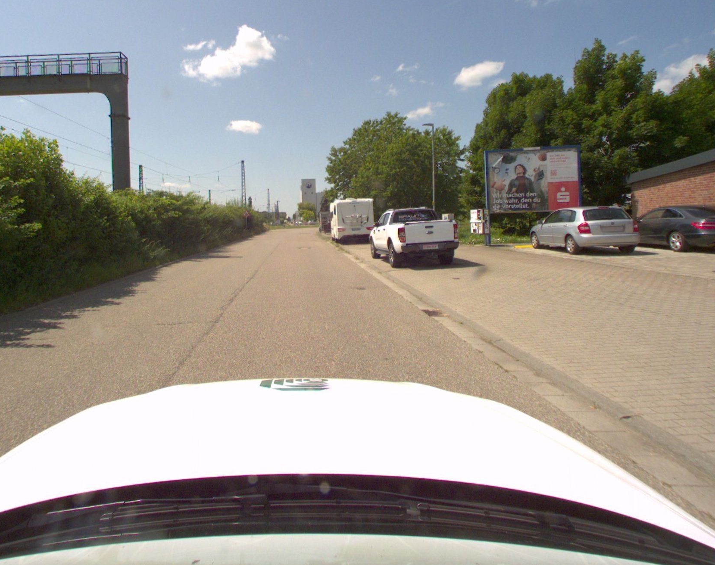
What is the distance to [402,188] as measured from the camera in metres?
31.3

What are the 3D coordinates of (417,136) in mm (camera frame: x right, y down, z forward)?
(4595, -11513, 33277)

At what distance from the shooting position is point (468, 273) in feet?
36.8

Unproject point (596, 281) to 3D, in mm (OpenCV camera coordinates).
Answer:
(4533, -90, 9143)

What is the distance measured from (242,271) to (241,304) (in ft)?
16.9

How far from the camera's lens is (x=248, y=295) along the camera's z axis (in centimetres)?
853

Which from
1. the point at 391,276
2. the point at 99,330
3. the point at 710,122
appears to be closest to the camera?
the point at 99,330

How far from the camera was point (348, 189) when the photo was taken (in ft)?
114

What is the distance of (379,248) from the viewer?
1578cm

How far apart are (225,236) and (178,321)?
2289 centimetres

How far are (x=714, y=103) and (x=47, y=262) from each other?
27.6m

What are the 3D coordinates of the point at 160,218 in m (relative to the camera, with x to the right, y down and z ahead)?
(-8.04, -2.48, 15.75)

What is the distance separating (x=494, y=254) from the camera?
599 inches

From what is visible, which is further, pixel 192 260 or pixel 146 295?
pixel 192 260

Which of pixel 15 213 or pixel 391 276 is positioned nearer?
pixel 15 213

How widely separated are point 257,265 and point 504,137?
61.4 feet

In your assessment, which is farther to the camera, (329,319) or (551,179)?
(551,179)

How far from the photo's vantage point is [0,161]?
22.0ft

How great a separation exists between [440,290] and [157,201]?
12.6 meters

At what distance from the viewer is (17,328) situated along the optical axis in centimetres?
557

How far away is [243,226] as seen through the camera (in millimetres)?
44262

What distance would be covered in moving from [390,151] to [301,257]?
1564 centimetres

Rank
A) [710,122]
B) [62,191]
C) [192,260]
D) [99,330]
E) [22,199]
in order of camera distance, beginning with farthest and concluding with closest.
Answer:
1. [710,122]
2. [192,260]
3. [62,191]
4. [22,199]
5. [99,330]
